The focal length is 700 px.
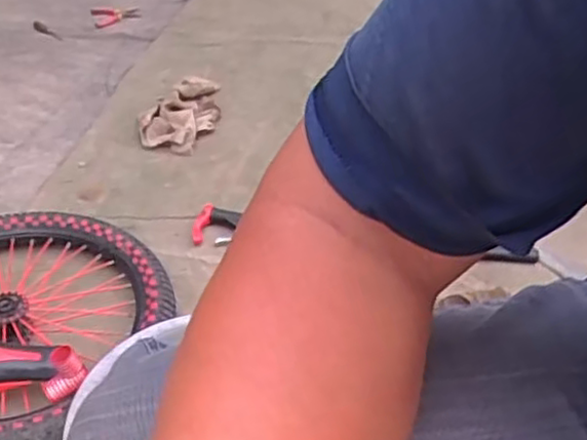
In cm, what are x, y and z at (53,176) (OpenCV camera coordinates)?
(-46.2, -8.5, 129.5)

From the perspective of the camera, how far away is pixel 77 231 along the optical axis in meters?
1.126

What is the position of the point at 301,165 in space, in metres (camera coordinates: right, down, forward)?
(0.002, -0.021, 0.273)

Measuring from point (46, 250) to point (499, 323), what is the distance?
910mm

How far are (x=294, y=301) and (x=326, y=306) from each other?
1.2 centimetres

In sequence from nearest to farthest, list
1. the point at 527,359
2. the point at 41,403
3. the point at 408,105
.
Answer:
the point at 408,105 < the point at 527,359 < the point at 41,403

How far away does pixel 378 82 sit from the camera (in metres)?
0.249

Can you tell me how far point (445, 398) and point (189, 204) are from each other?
0.976 m

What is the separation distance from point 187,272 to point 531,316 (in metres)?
0.785

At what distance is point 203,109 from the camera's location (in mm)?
1429

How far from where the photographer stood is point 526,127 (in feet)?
0.762

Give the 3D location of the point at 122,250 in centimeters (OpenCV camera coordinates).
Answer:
(-27.4, 4.9, 108.9)

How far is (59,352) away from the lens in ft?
2.827

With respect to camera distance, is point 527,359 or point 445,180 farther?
point 527,359

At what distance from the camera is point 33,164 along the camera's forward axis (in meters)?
1.345

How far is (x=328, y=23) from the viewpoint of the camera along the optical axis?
1.609 m

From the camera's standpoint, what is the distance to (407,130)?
0.242 metres

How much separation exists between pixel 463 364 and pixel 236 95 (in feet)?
3.966

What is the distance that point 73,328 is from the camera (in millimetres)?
983

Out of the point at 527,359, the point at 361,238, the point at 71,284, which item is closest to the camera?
the point at 361,238

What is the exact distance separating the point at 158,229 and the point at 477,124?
1.012 m

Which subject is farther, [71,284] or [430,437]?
[71,284]
